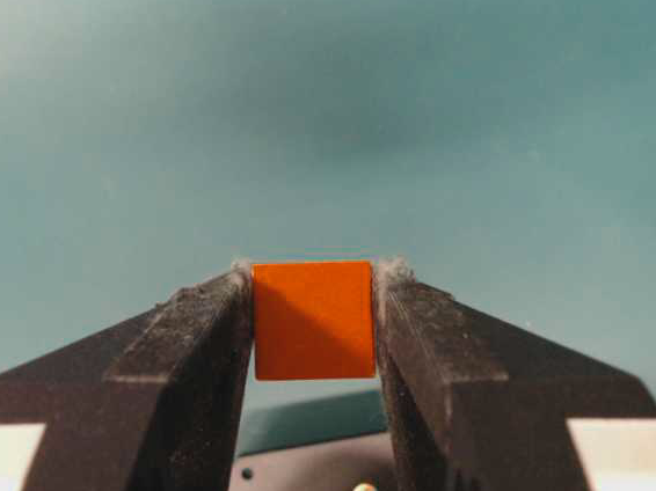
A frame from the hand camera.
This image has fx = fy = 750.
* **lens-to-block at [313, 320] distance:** 6.1 inches.
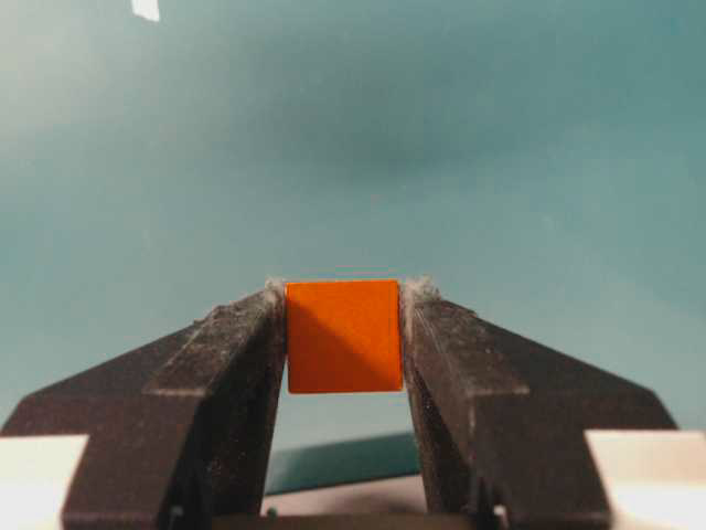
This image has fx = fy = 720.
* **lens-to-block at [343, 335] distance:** 6.1 inches.
